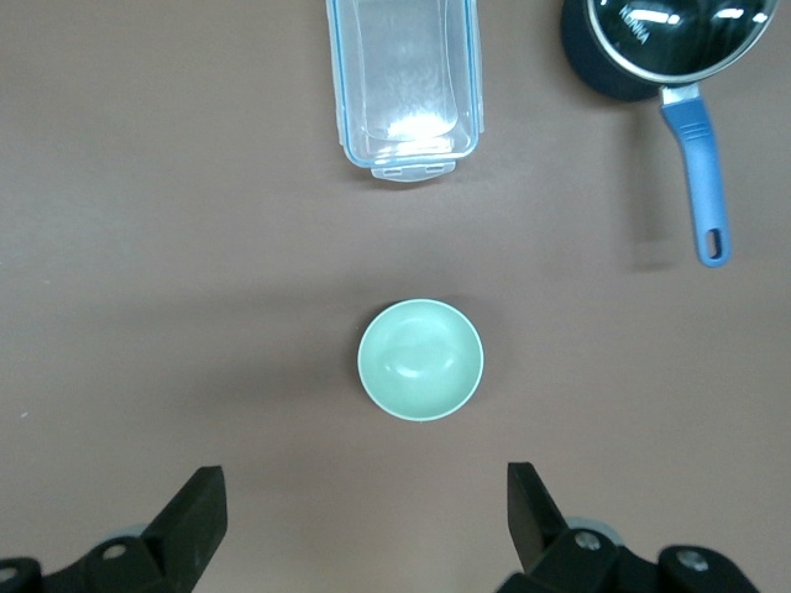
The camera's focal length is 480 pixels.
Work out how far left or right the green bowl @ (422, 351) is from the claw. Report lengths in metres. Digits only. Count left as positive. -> -0.042
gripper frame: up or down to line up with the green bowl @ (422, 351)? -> down
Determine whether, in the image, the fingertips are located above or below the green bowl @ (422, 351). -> Below
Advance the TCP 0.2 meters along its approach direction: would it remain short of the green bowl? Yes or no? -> Yes
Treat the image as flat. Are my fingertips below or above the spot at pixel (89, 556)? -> Above
